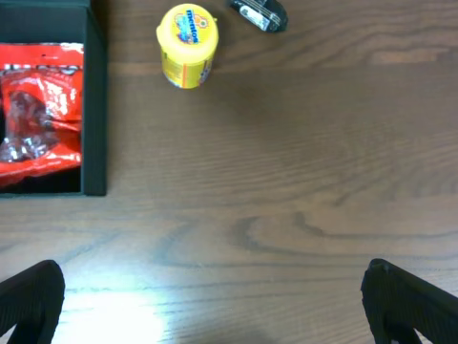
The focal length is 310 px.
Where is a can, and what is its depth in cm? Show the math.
Pixel: (187, 30)
Edge pixels: (160, 46), (216, 46)
Span in the image = 216 - 160 = 56 px
Real span: about 5.2 cm
Distance from the camera = focal length * real span / span in the image = 310 * 5.2 / 56 = 28.8 cm
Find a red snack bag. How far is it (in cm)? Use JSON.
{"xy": [38, 67], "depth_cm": 32.2}
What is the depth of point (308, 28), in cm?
40.2
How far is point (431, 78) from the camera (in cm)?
41.5
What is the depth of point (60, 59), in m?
0.325
